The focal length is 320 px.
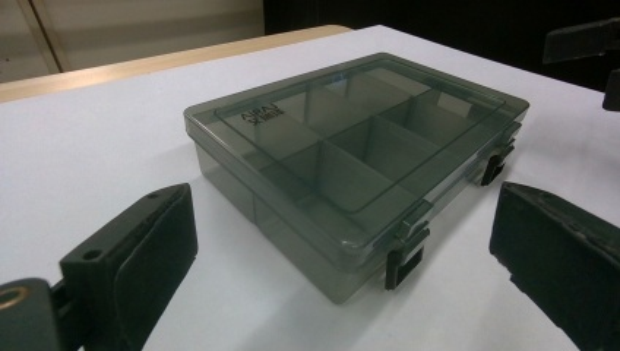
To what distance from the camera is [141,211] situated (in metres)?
0.073

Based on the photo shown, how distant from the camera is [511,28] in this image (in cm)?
71.0

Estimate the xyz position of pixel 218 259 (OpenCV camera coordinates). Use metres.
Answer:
(-0.047, 0.043, 0.162)

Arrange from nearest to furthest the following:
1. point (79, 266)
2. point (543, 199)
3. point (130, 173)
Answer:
point (79, 266)
point (543, 199)
point (130, 173)

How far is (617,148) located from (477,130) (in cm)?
19.8

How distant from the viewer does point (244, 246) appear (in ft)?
0.557

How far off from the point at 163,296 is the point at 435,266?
0.141 metres

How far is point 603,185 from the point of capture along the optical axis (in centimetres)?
24.0

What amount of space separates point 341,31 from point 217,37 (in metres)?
1.257

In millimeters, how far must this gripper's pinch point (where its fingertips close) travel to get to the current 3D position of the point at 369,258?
33

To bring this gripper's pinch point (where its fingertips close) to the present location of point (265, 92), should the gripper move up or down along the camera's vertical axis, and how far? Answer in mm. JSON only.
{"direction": "up", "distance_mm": 63}

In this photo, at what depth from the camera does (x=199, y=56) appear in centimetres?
43.3

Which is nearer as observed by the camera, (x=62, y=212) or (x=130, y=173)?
(x=62, y=212)

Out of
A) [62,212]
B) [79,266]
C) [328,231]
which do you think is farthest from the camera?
[62,212]

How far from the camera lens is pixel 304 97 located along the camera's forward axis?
0.742 feet

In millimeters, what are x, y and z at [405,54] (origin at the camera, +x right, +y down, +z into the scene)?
(135, -171, 447)

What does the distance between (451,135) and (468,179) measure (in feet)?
0.109

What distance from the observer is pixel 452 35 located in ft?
2.675

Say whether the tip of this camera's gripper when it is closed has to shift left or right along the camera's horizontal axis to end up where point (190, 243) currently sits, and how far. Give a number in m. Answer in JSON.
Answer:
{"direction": "left", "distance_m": 0.042}

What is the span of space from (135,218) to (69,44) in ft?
4.842

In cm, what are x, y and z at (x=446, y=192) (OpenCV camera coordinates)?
(7.5, 0.9, 17.4)

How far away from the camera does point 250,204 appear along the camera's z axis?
169 mm

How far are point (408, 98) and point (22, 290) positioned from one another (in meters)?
0.232

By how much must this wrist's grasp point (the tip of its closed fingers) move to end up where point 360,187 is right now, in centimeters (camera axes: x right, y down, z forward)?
(1.3, -0.2, 3.2)

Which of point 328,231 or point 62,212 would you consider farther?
point 62,212

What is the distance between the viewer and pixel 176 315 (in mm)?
138

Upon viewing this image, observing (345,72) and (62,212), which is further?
(345,72)
